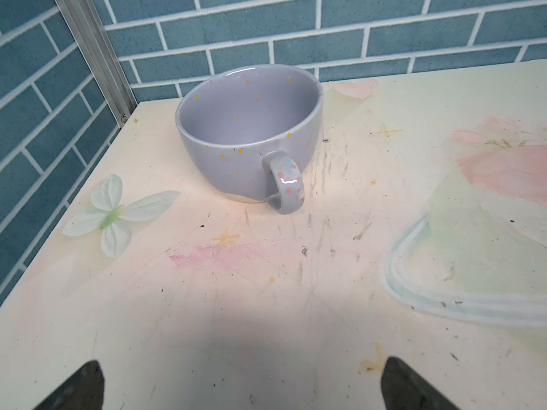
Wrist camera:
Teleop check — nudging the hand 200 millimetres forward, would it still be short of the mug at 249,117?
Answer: Yes
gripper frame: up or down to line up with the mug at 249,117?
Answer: In gripper coordinates, the vertical direction toward the mug at 249,117 is up.
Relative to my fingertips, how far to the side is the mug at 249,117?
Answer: 13 millimetres to the right to line up with the mug at 249,117.
